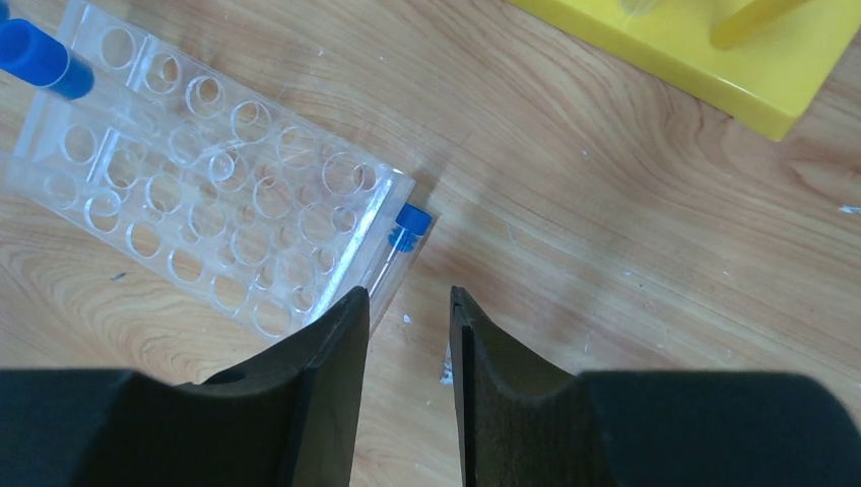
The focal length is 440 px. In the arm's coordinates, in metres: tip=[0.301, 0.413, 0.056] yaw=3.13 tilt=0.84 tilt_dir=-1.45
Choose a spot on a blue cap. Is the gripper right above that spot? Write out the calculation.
Blue cap: at (37, 60)
Where the gripper would land: (423, 286)
Error right in the image: about -0.076 m
Error up in the image: about 0.063 m
Image right, in the arm's axes = (cos(yaw), sin(yaw)) = (cos(3.13), sin(3.13)) = (-1.000, 0.012)
Image up, in the arm's axes = (-sin(yaw), cos(yaw)) = (-0.012, -1.000)
Move = error right * image right + error up * image up = -0.076 * (-1.000, 0.012) + 0.063 * (-0.012, -1.000) = (0.075, -0.064) m
New position = tip + move = (0.301, 0.413) + (0.075, -0.064) = (0.376, 0.349) m
Length of the move = sqrt(0.075^2 + (-0.064)^2) = 0.099 m
Lined up (within 0.02 m)? 0.099 >= 0.02, so no
